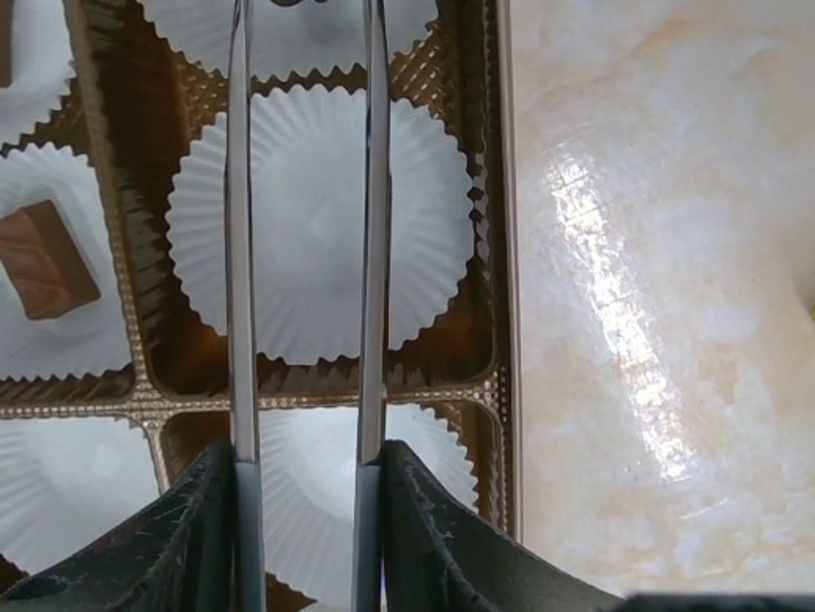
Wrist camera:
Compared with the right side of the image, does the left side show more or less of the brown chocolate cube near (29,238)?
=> more
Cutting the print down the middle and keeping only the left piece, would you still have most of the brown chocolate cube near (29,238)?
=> yes
